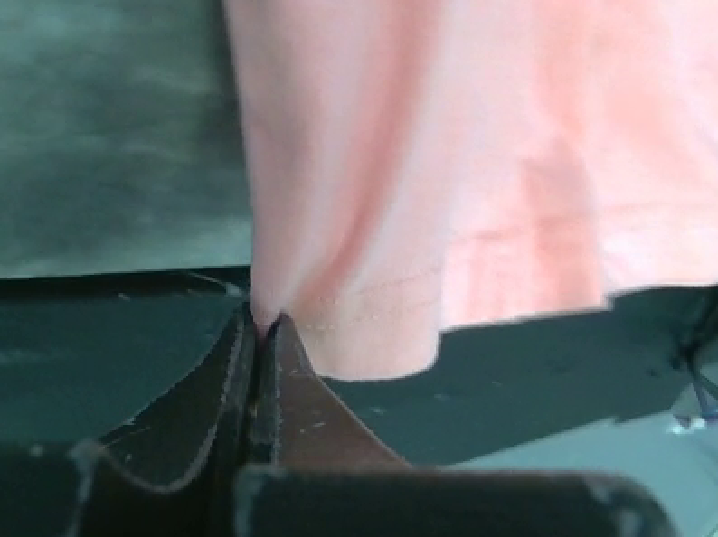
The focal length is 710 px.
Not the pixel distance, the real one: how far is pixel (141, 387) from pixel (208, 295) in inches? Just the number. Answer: 1.4
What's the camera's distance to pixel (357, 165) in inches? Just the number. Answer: 5.9
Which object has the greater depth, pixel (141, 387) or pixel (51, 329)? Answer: pixel (141, 387)
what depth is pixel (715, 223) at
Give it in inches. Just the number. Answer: 9.2
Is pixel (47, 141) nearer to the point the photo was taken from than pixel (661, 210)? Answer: yep
